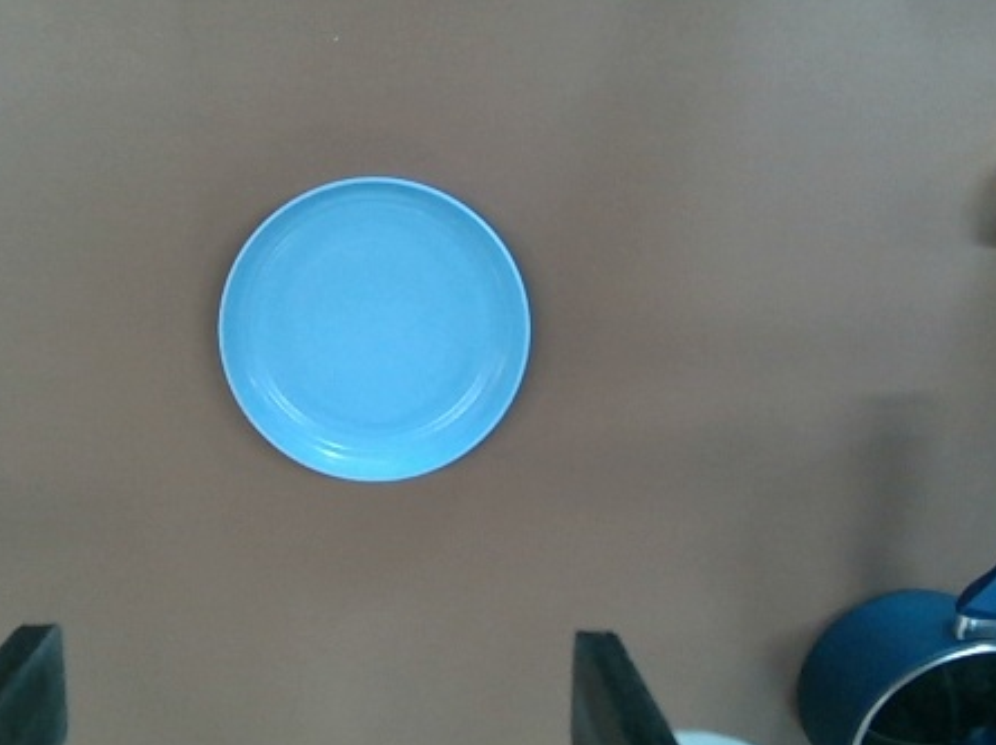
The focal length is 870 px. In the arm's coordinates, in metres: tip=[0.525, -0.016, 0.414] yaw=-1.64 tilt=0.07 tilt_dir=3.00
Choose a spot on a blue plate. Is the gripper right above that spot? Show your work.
Blue plate: pixel (374, 327)
Going straight down, the gripper lands at: (364, 308)
Gap right in the image ≈ 0.006 m
Gap up in the image ≈ -0.014 m
Image right, in the arm's axes = (cos(yaw), sin(yaw)) = (cos(-1.64), sin(-1.64)) = (-0.069, -0.998)
Image up, in the arm's axes = (-sin(yaw), cos(yaw)) = (0.998, -0.069)
Move = gap right * image right + gap up * image up = 0.006 * (-0.069, -0.998) + (-0.014) * (0.998, -0.069) = (-0.014, -0.005) m
New position = tip + move = (0.525, -0.016) + (-0.014, -0.005) = (0.511, -0.021) m
Distance to move = sqrt((-0.014)^2 + (-0.005)^2) = 0.015 m
Lined up (within 0.02 m)? 0.015 < 0.02, so yes
